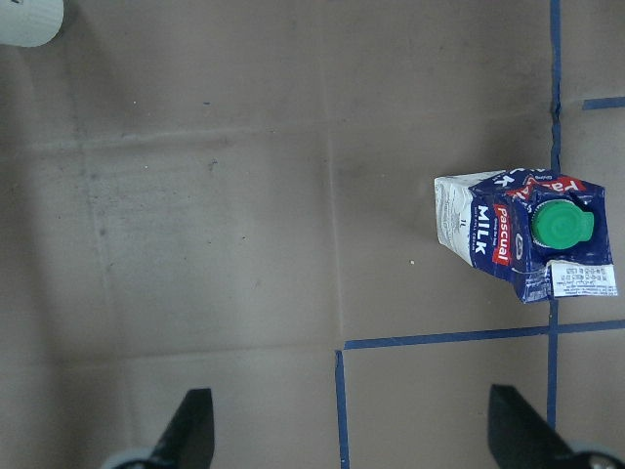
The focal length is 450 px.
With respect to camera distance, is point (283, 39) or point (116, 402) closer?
point (283, 39)

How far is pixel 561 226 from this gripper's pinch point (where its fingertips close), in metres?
0.20

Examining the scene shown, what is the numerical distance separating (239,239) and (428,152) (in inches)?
8.51

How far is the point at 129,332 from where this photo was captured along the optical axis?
0.50m

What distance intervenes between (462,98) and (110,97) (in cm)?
35.5

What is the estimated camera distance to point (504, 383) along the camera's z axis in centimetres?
50.9

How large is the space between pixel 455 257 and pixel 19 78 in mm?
485

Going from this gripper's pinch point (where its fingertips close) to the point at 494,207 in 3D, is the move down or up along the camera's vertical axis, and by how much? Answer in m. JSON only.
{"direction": "up", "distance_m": 0.079}

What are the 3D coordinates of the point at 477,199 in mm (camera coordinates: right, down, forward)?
(129, -29, 358)

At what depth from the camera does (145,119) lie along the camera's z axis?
46.1 centimetres

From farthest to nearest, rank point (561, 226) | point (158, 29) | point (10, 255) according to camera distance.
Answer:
1. point (10, 255)
2. point (158, 29)
3. point (561, 226)

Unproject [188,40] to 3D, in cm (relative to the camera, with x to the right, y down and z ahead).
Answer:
(-12.3, -19.3, 44.7)

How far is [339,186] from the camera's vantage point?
0.47 m

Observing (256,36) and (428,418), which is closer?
(256,36)

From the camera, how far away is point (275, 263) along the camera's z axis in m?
0.49

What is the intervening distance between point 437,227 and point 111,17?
389 mm

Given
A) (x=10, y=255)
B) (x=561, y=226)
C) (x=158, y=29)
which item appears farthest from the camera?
(x=10, y=255)

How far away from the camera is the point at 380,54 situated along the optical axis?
45.0 cm

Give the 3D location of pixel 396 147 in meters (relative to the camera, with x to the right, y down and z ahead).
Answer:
(0.085, -0.091, 0.465)

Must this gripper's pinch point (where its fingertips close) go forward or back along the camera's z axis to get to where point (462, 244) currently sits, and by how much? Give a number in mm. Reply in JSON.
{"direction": "forward", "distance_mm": 226}

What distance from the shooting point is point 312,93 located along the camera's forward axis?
0.46 m

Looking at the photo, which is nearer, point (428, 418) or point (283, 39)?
point (283, 39)

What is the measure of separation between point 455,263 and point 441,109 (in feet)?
0.53

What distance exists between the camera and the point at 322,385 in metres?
0.51

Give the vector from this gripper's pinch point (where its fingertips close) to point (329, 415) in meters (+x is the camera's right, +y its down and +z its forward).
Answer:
(0.006, 0.147, 0.356)

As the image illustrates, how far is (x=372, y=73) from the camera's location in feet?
1.49

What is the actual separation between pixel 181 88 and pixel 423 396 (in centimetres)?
42.2
